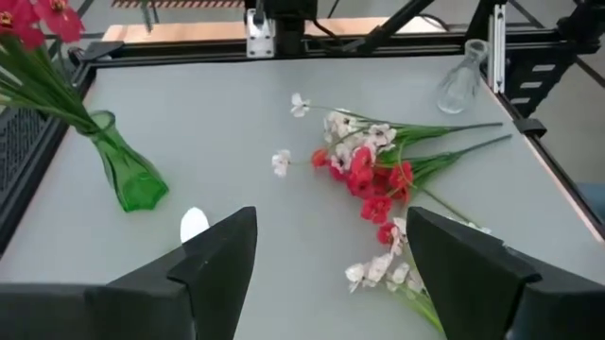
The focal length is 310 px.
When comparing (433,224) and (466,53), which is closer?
(433,224)

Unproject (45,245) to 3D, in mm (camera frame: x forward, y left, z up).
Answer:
(357, 306, -85)

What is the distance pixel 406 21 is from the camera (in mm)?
557

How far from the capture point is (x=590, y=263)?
0.358 m

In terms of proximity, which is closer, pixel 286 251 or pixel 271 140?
pixel 286 251

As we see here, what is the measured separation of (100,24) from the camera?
2292mm

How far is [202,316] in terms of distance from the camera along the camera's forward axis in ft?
0.211

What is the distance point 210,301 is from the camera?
6.8cm

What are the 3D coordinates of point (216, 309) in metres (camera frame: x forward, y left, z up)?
(0.071, 0.021, -0.032)

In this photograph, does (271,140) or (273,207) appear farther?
(271,140)

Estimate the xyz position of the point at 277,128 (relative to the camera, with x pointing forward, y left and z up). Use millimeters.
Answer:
(481, 43, 69)

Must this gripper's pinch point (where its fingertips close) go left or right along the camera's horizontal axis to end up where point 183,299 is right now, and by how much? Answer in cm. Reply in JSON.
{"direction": "left", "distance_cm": 3.3}

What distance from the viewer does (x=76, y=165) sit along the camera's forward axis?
430 millimetres

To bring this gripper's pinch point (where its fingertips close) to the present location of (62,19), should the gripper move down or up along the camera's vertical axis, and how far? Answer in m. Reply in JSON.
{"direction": "up", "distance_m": 0.124}

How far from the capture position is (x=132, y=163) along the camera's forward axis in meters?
0.354

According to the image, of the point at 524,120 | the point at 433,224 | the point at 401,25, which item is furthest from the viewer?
the point at 401,25

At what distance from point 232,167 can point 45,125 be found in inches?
11.74

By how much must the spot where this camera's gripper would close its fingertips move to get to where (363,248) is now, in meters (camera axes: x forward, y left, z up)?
(0.253, -0.059, -0.071)

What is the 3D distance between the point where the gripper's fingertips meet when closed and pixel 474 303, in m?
0.049

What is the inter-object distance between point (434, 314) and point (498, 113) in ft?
1.241

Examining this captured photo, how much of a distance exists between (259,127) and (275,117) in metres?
0.033

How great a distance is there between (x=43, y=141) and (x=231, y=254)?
0.514 meters

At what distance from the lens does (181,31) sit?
65.9 cm

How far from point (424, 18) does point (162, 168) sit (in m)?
0.681

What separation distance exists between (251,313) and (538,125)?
0.525m

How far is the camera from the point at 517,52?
0.634 meters

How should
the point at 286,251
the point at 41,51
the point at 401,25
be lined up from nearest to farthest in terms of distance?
the point at 41,51
the point at 286,251
the point at 401,25
